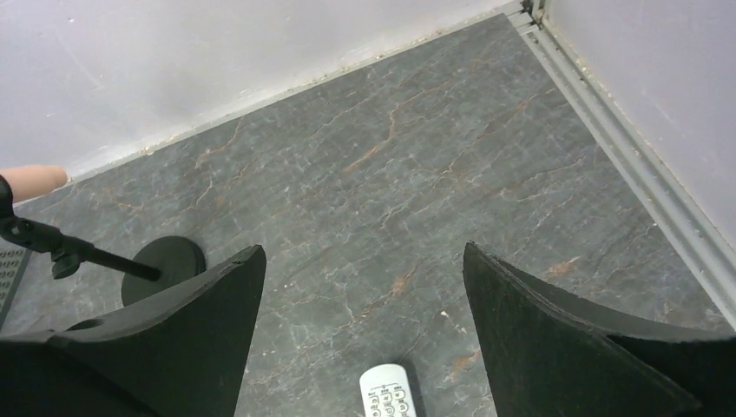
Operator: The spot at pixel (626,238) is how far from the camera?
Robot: 37.6 centimetres
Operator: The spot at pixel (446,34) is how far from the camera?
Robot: 55.4 centimetres
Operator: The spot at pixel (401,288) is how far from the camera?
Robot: 41.0 centimetres
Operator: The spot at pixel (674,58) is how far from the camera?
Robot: 37.0 centimetres
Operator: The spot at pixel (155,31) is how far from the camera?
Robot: 47.7 centimetres
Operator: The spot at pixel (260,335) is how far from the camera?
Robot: 42.6 centimetres
